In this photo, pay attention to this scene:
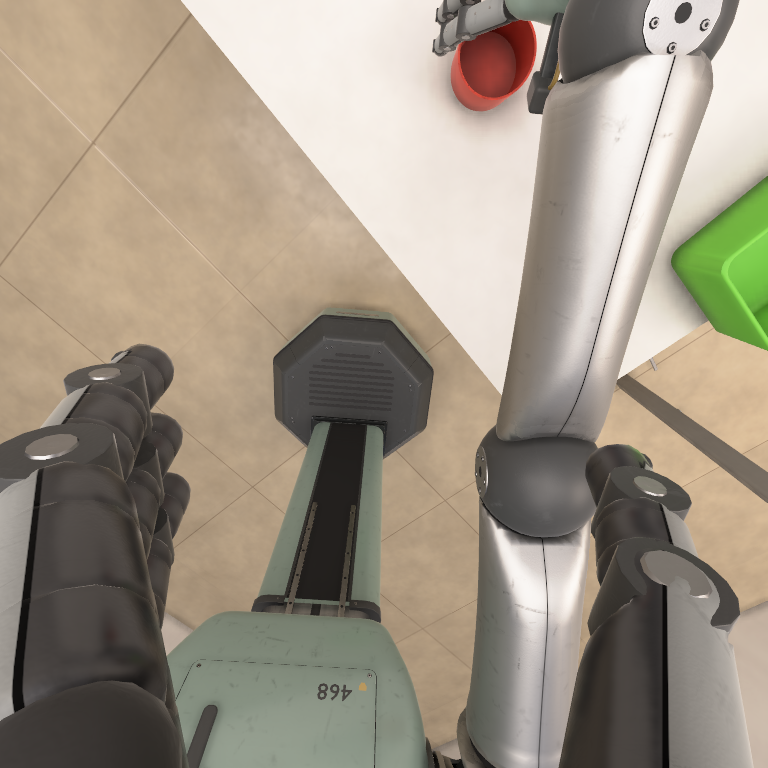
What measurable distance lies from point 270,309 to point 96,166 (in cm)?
67.4

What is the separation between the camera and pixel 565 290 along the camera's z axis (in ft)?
0.765

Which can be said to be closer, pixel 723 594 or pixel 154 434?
pixel 723 594

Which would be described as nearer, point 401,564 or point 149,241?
point 149,241

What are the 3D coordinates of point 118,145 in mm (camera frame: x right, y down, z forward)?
(-821, -738, 1250)

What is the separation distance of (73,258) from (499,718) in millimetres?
1719

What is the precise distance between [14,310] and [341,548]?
1.521 m

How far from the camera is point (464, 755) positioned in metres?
0.358

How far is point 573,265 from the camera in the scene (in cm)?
22.6

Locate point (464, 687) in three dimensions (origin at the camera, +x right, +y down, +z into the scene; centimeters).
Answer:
(46.2, 174.2, 232.0)

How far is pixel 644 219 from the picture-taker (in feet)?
0.686

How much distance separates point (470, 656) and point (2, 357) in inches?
101.74

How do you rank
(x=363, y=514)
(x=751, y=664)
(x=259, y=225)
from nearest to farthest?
1. (x=363, y=514)
2. (x=259, y=225)
3. (x=751, y=664)

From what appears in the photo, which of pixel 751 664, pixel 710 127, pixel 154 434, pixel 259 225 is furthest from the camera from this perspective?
pixel 751 664

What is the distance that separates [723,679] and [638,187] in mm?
212

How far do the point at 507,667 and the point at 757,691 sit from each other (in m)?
2.464

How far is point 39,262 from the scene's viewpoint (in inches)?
54.85

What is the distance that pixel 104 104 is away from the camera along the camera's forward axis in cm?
120.8

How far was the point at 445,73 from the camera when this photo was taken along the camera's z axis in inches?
21.00

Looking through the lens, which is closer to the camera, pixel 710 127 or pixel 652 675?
pixel 652 675

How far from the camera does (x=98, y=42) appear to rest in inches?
45.22

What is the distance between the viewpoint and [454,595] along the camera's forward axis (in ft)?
6.637

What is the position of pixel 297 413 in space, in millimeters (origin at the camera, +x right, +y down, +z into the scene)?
(-285, 97, 1330)
